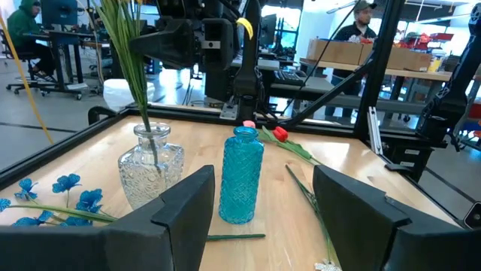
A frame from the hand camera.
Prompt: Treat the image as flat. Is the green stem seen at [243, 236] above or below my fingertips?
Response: below

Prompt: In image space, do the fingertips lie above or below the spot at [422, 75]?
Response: below

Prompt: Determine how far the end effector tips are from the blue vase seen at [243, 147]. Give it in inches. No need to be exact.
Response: approx. 8 inches

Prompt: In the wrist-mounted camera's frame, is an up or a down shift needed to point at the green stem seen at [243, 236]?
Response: down

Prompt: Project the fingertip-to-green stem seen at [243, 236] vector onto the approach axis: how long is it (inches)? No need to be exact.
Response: approx. 6 inches

